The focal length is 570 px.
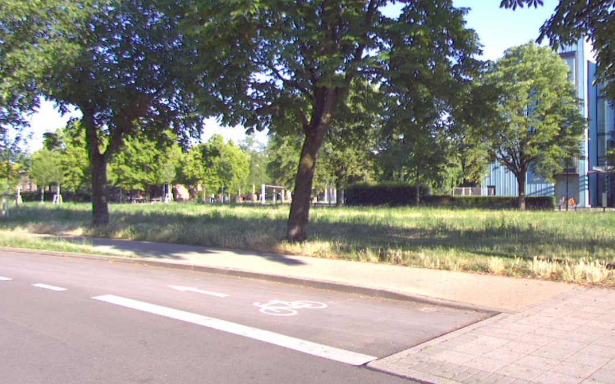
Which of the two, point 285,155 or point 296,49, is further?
point 285,155

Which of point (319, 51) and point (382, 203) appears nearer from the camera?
point (319, 51)

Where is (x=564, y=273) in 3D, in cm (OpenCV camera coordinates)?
(381, 118, 806)

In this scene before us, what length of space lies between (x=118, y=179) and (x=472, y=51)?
67722mm

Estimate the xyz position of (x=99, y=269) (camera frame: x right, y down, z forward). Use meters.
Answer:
(-3.88, 1.42, 11.69)

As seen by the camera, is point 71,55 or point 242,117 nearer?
point 242,117

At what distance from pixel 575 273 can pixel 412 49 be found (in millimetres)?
4700

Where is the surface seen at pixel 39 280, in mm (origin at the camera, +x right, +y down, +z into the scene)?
(-4414, 1427, 10427)

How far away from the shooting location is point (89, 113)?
785 inches

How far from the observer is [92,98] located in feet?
56.3

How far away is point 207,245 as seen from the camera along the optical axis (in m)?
14.5

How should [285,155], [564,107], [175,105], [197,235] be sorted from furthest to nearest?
[285,155] → [564,107] → [175,105] → [197,235]

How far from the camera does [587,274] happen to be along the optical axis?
780 cm

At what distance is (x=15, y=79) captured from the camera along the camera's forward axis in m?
19.7

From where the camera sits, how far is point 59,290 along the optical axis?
914 cm

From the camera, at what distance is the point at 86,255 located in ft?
44.0

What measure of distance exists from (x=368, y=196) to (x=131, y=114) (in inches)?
1366

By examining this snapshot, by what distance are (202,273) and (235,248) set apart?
3.26 meters

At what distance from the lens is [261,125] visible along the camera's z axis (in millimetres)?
13947

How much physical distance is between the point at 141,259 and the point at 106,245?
171 inches

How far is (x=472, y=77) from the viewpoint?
519 inches

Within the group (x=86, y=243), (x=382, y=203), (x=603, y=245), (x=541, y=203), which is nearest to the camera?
(x=603, y=245)

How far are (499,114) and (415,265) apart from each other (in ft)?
16.1
